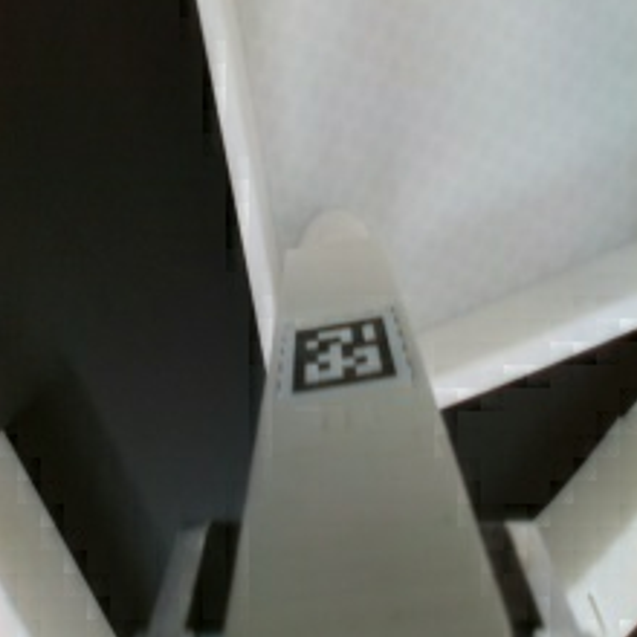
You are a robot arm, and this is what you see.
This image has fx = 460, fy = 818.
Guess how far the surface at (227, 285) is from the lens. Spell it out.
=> Eighteen centimetres.
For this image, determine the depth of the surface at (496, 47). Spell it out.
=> Sixteen centimetres.
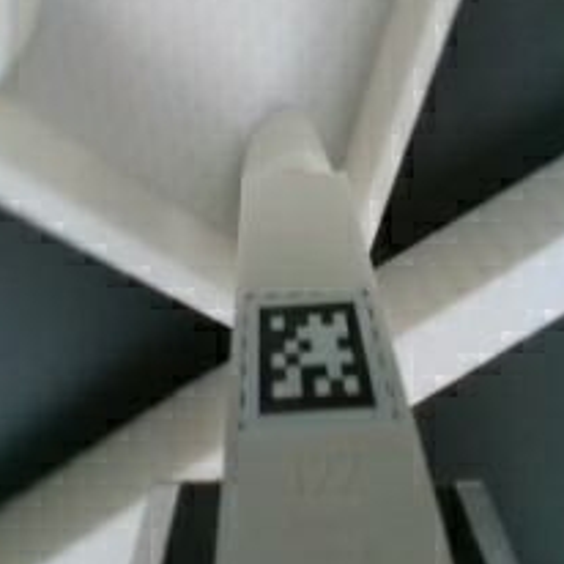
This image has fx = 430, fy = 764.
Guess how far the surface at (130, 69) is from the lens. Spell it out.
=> Fifteen centimetres.
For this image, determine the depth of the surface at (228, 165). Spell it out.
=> Sixteen centimetres.
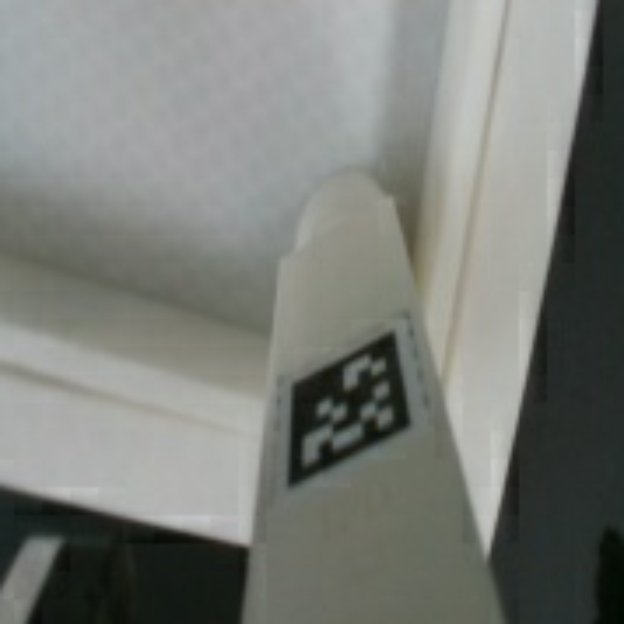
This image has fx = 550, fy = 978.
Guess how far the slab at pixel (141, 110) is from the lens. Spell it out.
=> Sixteen centimetres.
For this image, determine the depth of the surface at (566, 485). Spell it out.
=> Nineteen centimetres.
